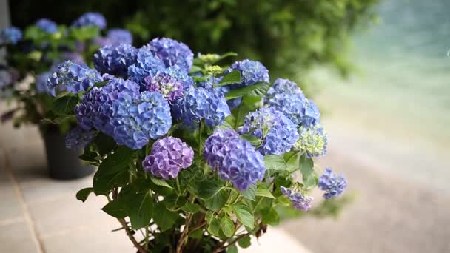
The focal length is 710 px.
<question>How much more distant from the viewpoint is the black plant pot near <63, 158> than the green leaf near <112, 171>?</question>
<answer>4.4 ft.</answer>
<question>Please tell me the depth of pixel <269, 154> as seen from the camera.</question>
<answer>5.3 ft.</answer>
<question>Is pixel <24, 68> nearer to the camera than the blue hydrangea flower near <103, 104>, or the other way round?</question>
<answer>The blue hydrangea flower near <103, 104>.</answer>
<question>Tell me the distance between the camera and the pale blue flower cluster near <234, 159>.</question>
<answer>4.9 ft.</answer>
